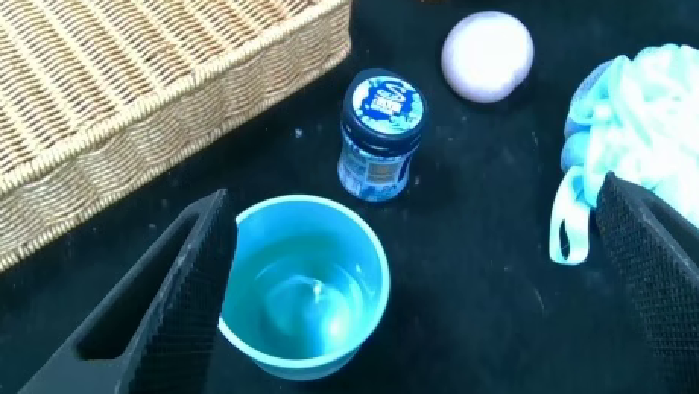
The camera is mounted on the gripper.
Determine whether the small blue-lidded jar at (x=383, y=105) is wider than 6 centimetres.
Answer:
No
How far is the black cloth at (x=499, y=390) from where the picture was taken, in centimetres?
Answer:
29.4 centimetres
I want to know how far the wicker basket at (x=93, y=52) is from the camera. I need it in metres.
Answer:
0.353 metres
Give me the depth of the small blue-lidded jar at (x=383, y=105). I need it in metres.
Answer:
0.275 metres
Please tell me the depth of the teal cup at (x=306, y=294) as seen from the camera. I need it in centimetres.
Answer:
30.0 centimetres
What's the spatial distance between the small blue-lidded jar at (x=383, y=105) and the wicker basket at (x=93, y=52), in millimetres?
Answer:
231 millimetres
